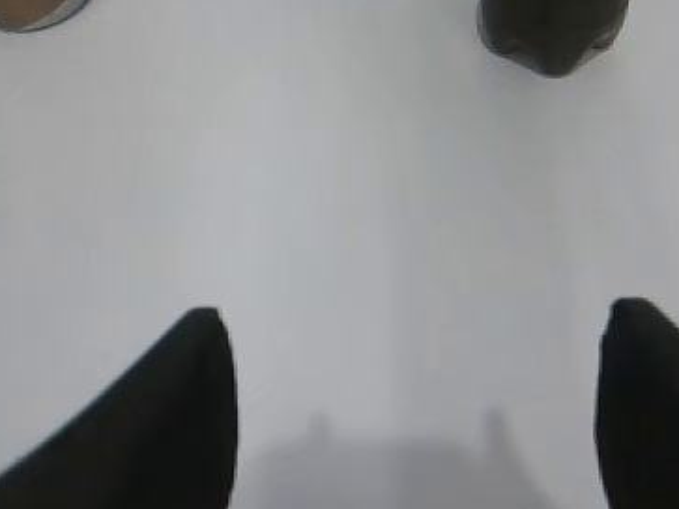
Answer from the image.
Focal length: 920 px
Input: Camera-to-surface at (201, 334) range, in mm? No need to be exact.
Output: The camera is 112 mm from the surface at (201, 334).
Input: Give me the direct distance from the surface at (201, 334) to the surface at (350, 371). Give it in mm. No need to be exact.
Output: Best guess: 197 mm.
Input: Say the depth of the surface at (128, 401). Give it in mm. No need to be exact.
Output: 97 mm.
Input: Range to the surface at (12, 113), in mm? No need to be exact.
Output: Somewhere near 383 mm.
